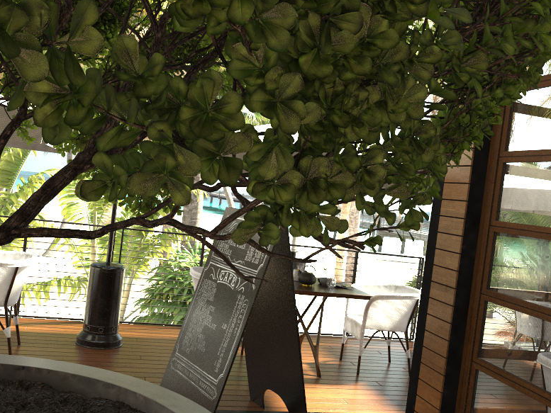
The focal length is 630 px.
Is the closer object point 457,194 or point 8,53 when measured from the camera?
point 8,53

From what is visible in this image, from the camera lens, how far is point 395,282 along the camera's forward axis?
30.8m

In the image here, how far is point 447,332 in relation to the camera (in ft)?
13.8

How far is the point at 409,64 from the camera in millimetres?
543

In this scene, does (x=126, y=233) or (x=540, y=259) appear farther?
(x=126, y=233)

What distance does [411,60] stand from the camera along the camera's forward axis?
21.8 inches

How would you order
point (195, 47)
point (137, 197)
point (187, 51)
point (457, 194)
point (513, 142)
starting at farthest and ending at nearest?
point (457, 194), point (513, 142), point (187, 51), point (137, 197), point (195, 47)

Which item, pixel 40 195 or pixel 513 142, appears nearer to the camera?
pixel 40 195

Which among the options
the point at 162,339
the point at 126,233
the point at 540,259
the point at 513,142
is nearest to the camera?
the point at 540,259

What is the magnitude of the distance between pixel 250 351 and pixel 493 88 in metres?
3.58

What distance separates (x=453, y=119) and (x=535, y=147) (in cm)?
290

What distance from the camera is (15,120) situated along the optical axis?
51.7 inches

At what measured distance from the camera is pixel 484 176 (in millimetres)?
4188

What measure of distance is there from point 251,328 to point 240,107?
4.07m

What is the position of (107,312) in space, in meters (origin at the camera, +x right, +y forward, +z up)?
(-1.47, 5.49, -0.93)

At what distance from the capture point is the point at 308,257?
1.05 meters

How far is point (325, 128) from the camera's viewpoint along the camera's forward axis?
23.2 inches

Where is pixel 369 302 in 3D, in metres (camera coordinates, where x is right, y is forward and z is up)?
(0.83, 5.59, -0.85)

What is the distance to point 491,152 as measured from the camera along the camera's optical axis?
416cm

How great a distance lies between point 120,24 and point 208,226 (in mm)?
58758

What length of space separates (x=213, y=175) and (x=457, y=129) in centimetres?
82

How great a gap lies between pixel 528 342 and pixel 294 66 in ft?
11.7

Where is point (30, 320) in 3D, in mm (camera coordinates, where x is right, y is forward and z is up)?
(-2394, 6147, -1117)
